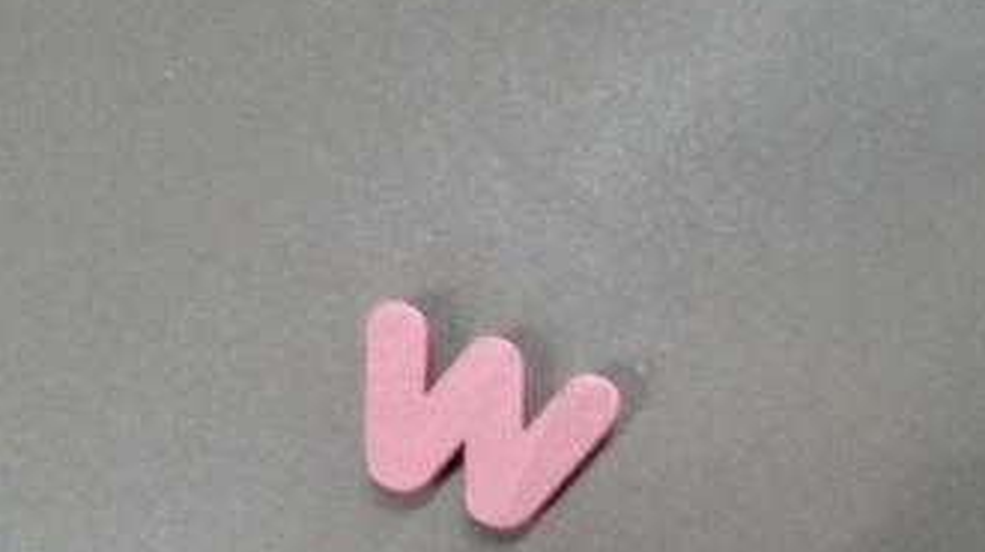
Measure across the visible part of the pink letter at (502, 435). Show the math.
Physical size ≈ 3.0 cm
Opposite edges: (368, 385), (581, 465)
Size in pixels = sqrt((581 - 368)^2 + (465 - 385)^2) = 228 px
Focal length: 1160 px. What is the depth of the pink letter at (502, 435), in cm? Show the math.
Depth = focal length * physical size / size in pixels = 1160 * 3.0 / 228 = 15.3 cm
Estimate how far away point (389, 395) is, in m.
0.154
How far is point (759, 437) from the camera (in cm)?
16.3
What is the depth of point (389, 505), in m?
0.160
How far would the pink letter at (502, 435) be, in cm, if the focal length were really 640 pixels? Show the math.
Depth = focal length * physical size / size in pixels = 640 * 3.0 / 228 = 8.4 cm
